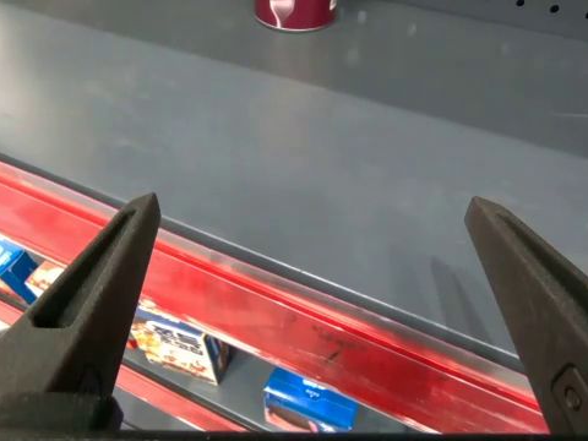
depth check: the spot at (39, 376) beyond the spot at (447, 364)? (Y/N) N
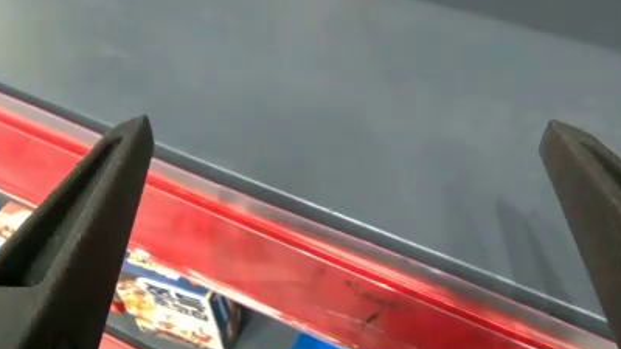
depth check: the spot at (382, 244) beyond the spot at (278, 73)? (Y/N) N
